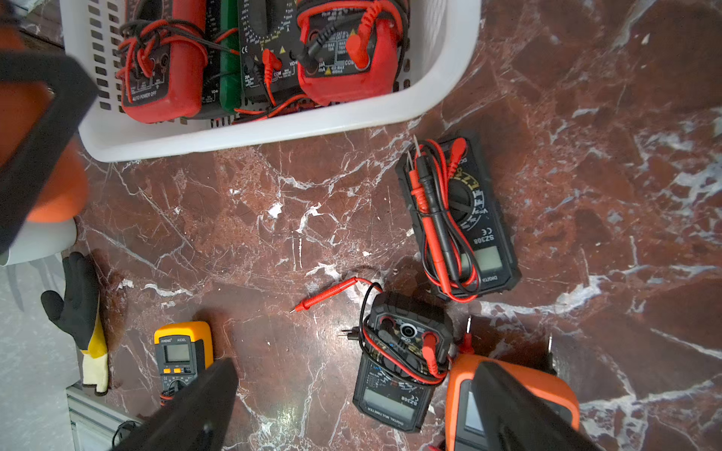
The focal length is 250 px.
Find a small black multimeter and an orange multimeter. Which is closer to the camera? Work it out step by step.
Small black multimeter: pixel (392, 398), depth ≈ 22.4 cm
Orange multimeter: pixel (184, 345), depth ≈ 33.3 cm
Comparison: 22.4 < 33.3
Closer: small black multimeter
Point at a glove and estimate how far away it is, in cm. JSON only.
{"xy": [73, 315], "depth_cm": 44.5}
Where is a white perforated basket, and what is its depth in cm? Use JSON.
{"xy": [445, 22], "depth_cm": 12.2}
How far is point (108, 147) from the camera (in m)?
0.234
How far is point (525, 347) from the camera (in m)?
0.211
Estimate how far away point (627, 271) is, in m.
0.182
